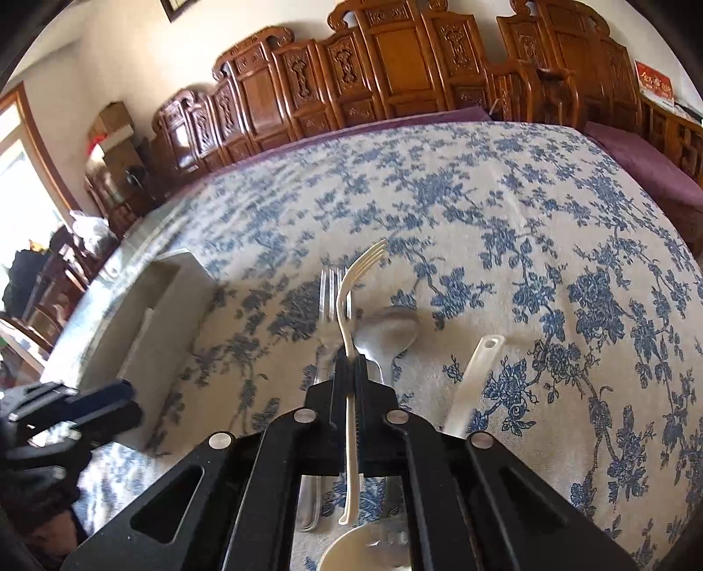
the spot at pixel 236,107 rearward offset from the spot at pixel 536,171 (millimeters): 845
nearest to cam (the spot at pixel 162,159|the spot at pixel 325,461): spot at pixel 325,461
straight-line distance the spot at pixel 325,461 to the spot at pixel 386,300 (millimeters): 141
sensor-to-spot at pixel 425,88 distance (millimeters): 834
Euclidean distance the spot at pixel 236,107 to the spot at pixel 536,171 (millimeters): 1468
